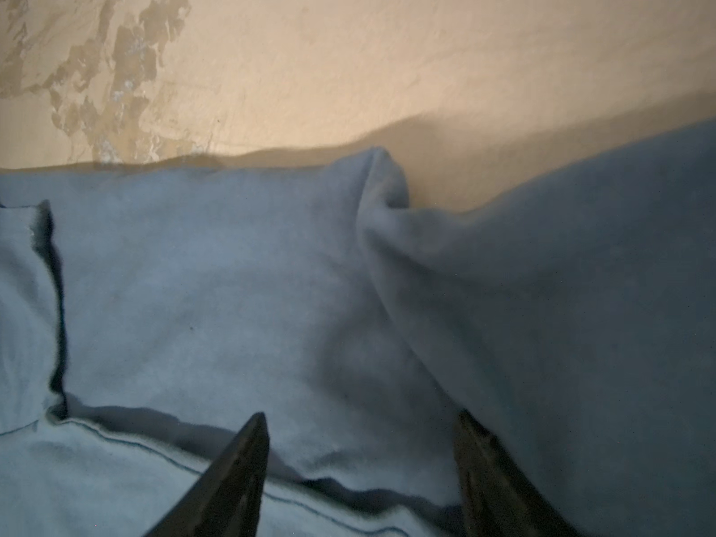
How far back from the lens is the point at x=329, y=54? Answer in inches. 4.6 inches from the camera.
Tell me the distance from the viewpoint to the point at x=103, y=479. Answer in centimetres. About 15.7 centimetres from the camera.
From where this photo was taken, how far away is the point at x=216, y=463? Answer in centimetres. About 7.3 centimetres from the camera.
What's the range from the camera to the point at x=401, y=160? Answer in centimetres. The depth is 10.6 centimetres.
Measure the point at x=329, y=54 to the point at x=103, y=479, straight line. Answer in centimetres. Looks like 22.0 centimetres.
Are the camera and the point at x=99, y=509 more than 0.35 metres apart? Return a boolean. False
